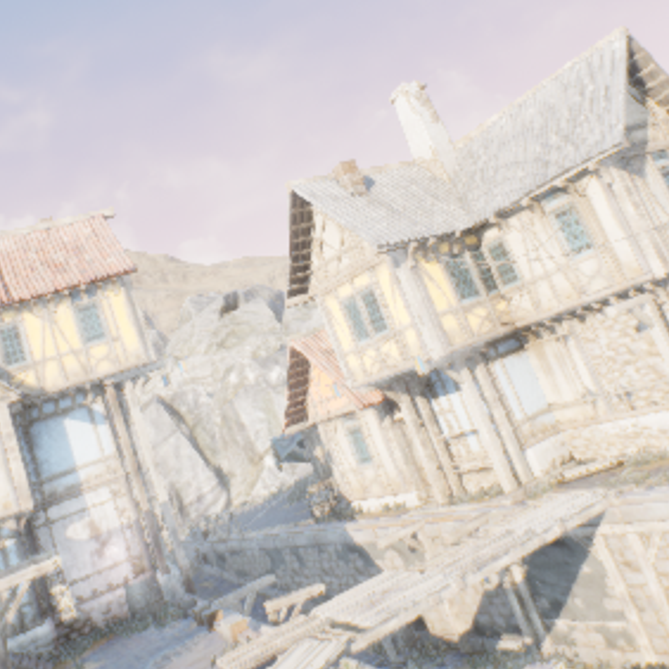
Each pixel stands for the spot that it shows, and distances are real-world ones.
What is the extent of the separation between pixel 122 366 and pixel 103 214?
244 inches

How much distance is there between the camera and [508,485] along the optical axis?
20.8m

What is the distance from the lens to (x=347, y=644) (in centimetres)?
1357

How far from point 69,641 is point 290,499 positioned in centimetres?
1659

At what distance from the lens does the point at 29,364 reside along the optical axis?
22663 millimetres

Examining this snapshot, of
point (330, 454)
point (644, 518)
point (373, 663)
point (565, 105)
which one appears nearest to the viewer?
point (644, 518)

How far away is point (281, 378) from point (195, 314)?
1522 cm

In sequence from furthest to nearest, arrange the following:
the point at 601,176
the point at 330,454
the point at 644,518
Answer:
the point at 330,454, the point at 601,176, the point at 644,518

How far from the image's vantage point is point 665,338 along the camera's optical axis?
18.7 metres

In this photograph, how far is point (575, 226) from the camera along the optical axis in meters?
19.5

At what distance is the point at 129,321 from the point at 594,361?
13.8 metres

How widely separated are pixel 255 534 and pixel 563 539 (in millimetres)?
14883

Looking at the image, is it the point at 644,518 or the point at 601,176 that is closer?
the point at 644,518

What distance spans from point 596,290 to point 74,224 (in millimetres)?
17143

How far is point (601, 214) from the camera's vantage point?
741 inches

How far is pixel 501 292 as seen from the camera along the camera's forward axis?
858 inches

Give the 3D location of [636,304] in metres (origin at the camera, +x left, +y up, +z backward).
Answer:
(-6.90, 0.84, -18.51)

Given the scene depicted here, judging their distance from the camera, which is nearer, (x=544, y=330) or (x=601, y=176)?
(x=601, y=176)

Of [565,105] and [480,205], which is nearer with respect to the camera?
[565,105]

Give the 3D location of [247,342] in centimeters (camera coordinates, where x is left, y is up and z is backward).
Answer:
(742, -35, -6329)

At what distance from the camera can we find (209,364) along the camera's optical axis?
206ft

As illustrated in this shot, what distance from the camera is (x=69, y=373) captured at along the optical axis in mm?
23115

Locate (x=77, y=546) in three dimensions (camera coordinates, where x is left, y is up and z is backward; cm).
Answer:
(769, -610, -2286)
